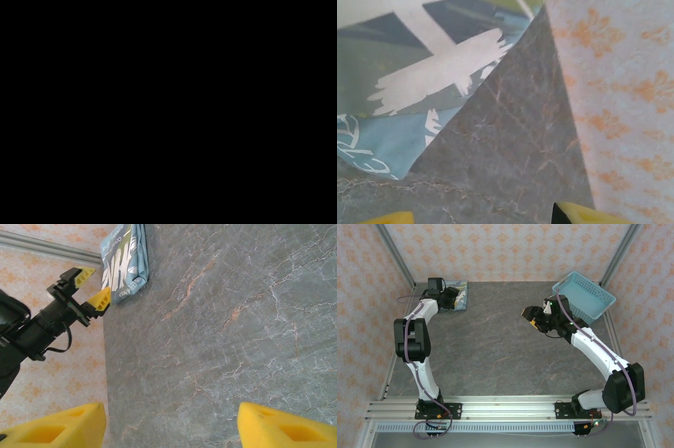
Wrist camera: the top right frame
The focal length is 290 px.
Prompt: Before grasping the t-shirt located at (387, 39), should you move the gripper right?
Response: No

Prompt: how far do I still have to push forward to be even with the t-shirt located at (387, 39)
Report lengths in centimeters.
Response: Only counting the approach direction, the t-shirt located at (387, 39) is forward of the fingertip plane by 6.5 cm.

